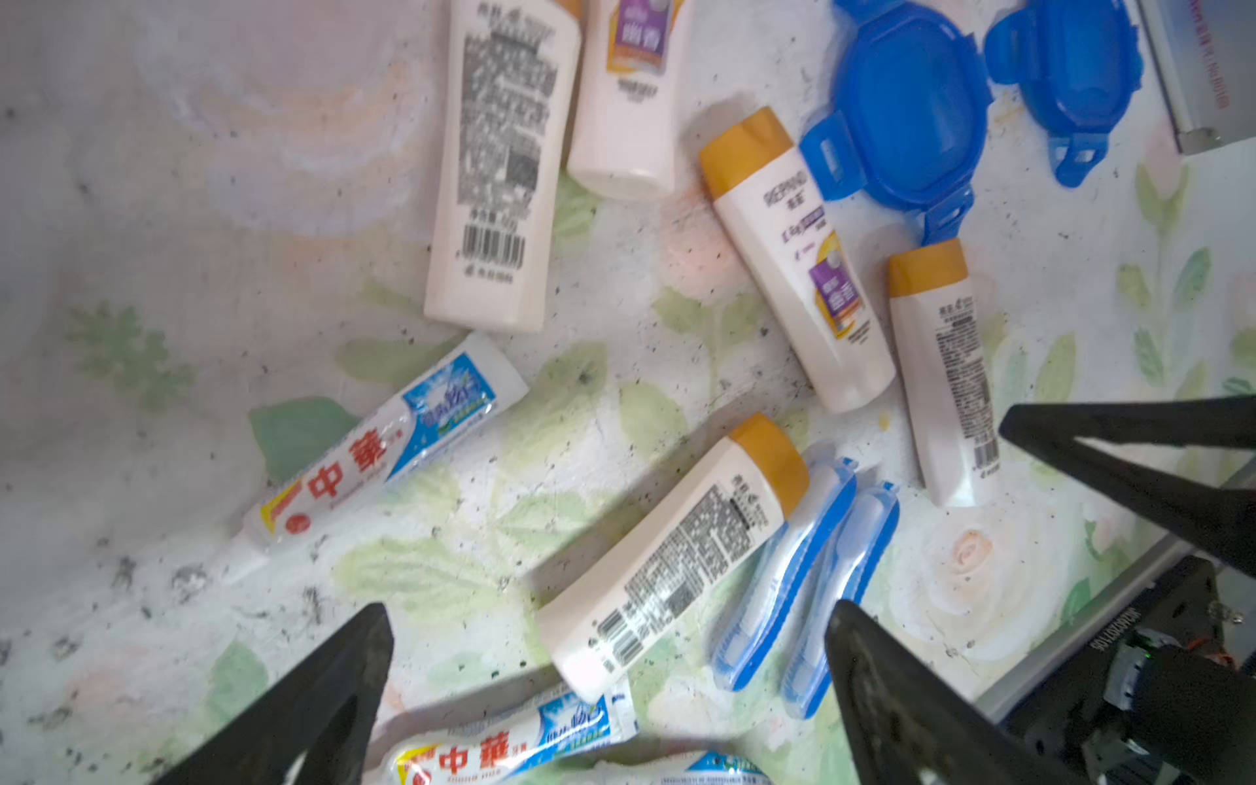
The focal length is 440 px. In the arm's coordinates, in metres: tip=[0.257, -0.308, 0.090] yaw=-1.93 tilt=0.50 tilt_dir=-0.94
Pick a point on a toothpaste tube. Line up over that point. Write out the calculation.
Toothpaste tube: at (473, 385)
Spot straight below the gripper: (556, 504)
Error right in the picture ≈ -0.029 m
Error up in the picture ≈ 0.046 m
Picture right, in the arm's axes = (cos(yaw), sin(yaw)) = (cos(-1.93), sin(-1.93)) = (-0.352, -0.936)
Picture up, in the arm's axes = (-sin(yaw), cos(yaw)) = (0.936, -0.352)
Move = error right * picture right + error up * picture up = -0.029 * (-0.352, -0.936) + 0.046 * (0.936, -0.352) = (0.053, 0.011) m
New position = tip + move = (0.257, -0.308) + (0.053, 0.011) = (0.310, -0.297) m
Length of the move = sqrt(0.053^2 + 0.011^2) = 0.054 m
Lined up to begin with (within 0.02 m)? 0.054 >= 0.02, so no
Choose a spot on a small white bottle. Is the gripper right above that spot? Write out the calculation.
Small white bottle: at (726, 508)
Spot straight below the gripper: (556, 504)
Error right in the picture ≈ 0.066 m
Error up in the picture ≈ -0.002 m
Picture right, in the arm's axes = (cos(yaw), sin(yaw)) = (cos(-1.93), sin(-1.93)) = (-0.352, -0.936)
Picture up, in the arm's axes = (-sin(yaw), cos(yaw)) = (0.936, -0.352)
Move = error right * picture right + error up * picture up = 0.066 * (-0.352, -0.936) + (-0.002) * (0.936, -0.352) = (-0.025, -0.061) m
New position = tip + move = (0.257, -0.308) + (-0.025, -0.061) = (0.232, -0.369) m
Length of the move = sqrt((-0.025)^2 + (-0.061)^2) = 0.066 m
Lined up (within 0.02 m)? 0.066 >= 0.02, so no
